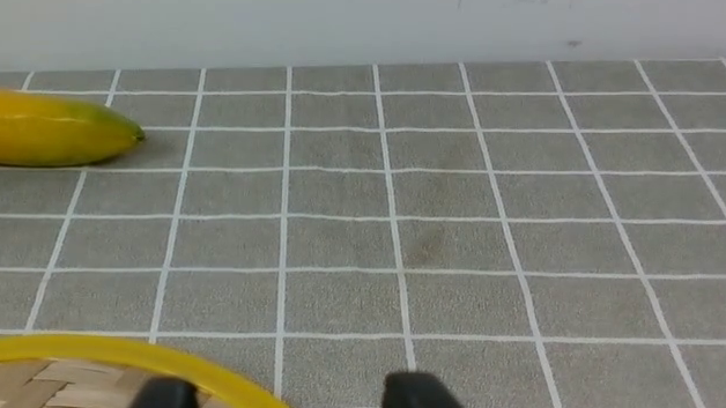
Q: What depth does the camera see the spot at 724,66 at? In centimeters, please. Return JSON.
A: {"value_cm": 58.6}
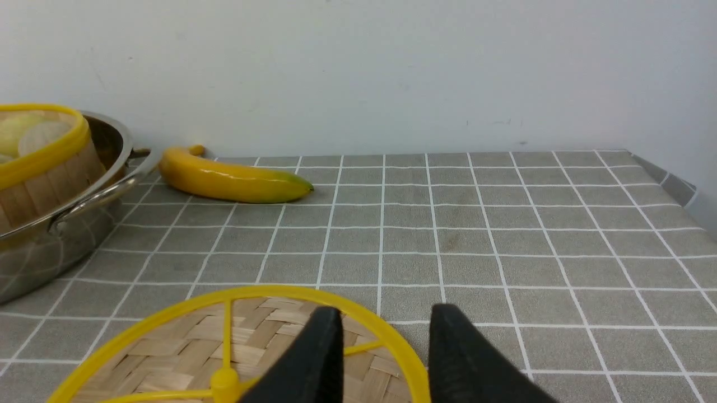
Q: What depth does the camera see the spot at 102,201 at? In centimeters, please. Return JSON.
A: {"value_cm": 38.6}
